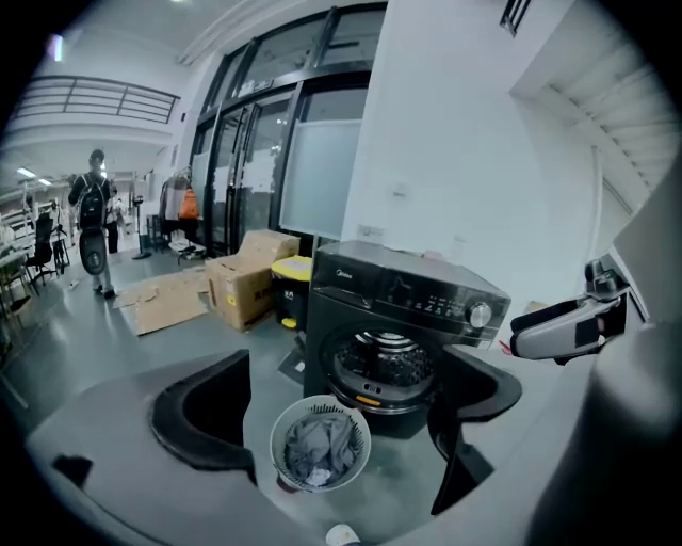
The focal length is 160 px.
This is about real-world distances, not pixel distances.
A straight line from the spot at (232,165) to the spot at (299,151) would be 109 centimetres long.
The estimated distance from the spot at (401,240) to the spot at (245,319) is 133 centimetres.
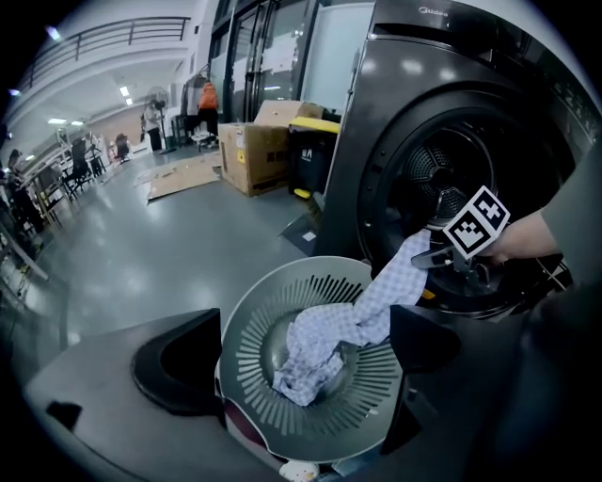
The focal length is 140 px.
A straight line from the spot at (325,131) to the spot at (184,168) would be 166 centimetres long.
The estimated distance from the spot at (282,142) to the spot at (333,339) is 114 centimetres.
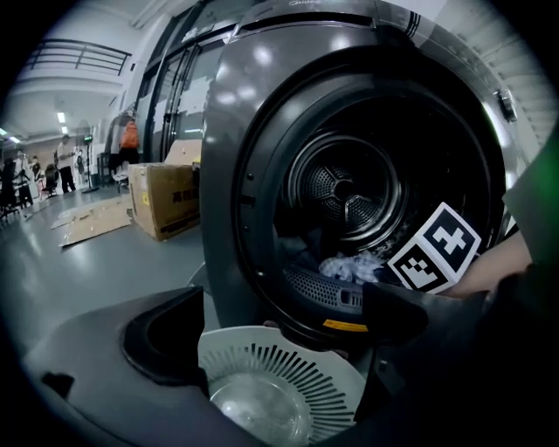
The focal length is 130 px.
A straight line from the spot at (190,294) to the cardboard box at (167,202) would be 91 centimetres long.
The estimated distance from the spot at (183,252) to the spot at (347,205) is 92 centimetres.
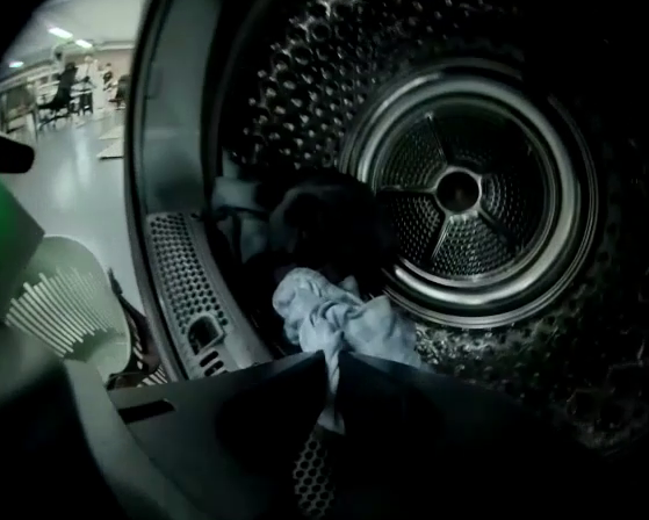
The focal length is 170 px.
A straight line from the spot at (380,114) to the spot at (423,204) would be 24 centimetres long.
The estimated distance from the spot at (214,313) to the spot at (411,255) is 42 centimetres.
